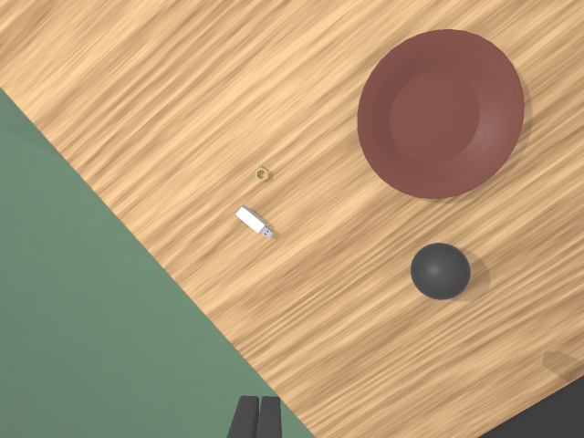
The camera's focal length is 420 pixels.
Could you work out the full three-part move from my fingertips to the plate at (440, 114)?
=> Right by 6.0 inches; up by 4.1 inches; forward by 11.5 inches
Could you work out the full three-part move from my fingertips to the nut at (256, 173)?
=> Left by 1.0 inches; up by 1.8 inches; forward by 11.6 inches
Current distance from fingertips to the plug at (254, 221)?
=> Approx. 11.4 inches
